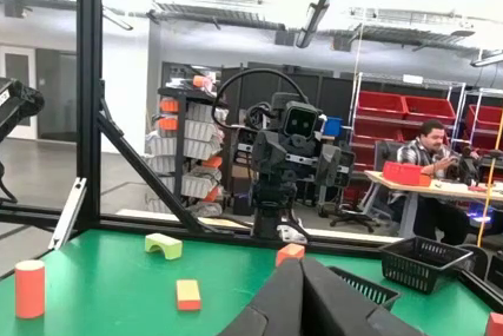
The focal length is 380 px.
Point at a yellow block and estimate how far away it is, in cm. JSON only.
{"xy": [160, 242], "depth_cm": 65.3}
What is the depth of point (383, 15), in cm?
443.8
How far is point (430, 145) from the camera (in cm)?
283.5
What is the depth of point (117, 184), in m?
4.27
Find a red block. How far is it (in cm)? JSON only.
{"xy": [501, 334], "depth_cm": 48.4}
